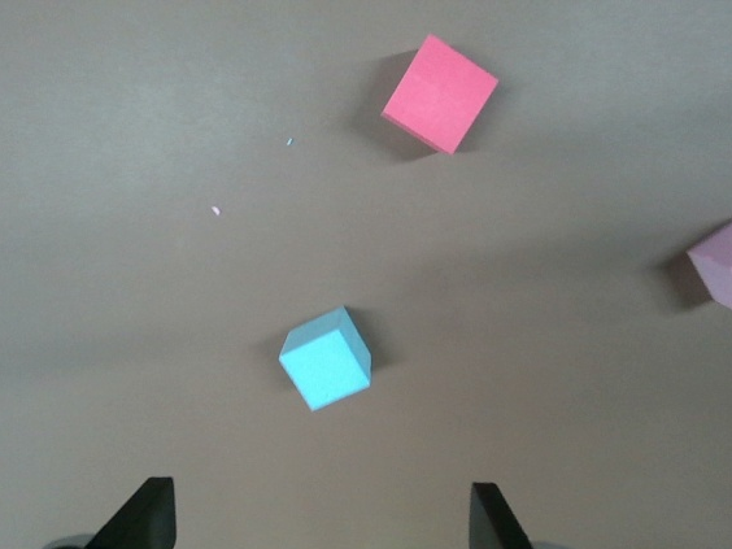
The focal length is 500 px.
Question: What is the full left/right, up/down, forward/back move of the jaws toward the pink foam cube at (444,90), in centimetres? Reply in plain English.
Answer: To get to the pink foam cube at (444,90): 7.5 centimetres right, 20.8 centimetres up and 21.7 centimetres forward.

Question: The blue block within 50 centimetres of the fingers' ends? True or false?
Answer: true

